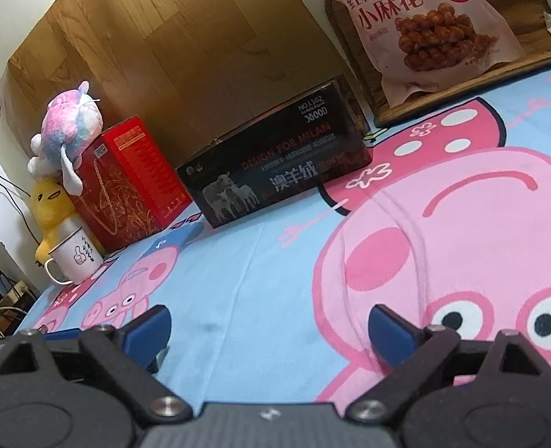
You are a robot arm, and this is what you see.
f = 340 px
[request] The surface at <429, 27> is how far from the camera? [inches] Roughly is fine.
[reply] 13
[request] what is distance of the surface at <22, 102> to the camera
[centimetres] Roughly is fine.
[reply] 62
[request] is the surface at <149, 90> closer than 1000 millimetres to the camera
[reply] yes
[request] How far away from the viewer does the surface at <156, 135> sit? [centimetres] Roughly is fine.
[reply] 61
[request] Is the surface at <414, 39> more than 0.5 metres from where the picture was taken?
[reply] no
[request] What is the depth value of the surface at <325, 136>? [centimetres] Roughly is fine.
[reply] 31
